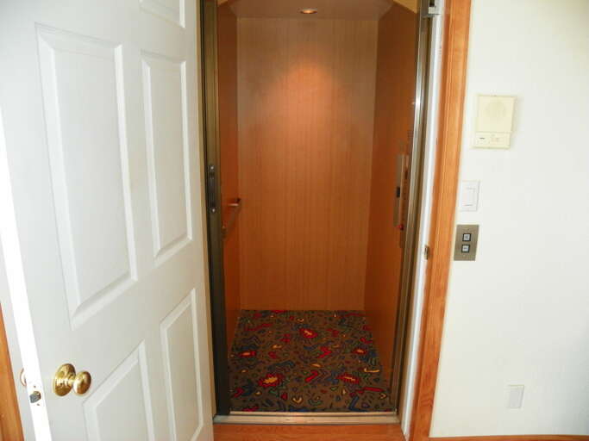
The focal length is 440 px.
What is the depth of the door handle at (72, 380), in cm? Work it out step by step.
Opposite edges: (53, 380), (91, 380)
Physical size ~ 8.0 cm
Size in the image = 91 - 53 = 38 px
Depth = focal length * physical size / size in the image = 440 * 8.0 / 38 = 92.6 cm
